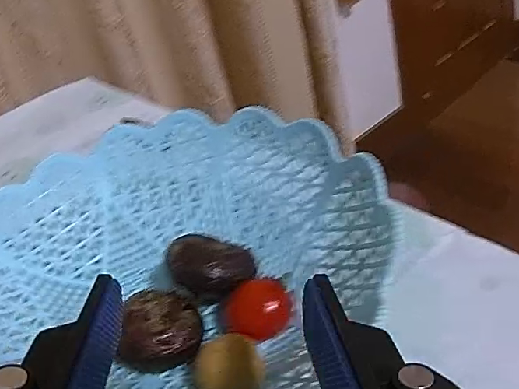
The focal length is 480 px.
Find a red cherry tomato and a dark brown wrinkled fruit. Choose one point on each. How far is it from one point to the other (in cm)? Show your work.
Red cherry tomato: at (258, 309), depth ≈ 18.1 cm
Dark brown wrinkled fruit: at (163, 330), depth ≈ 18.5 cm
Offset in the image plane ≈ 3.9 cm
Depth offset = 18.5 - 18.1 = 0.4 cm
Straight-line distance = √(offset in the image plane² + depth offset²) = √(3.9² + 0.4²) = 3.9 cm
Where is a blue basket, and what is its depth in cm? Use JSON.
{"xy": [258, 182], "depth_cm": 24.7}
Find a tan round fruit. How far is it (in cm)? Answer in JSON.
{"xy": [228, 369], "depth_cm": 16.2}
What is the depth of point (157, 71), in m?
0.889
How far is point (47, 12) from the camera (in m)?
0.781
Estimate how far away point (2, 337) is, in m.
0.210
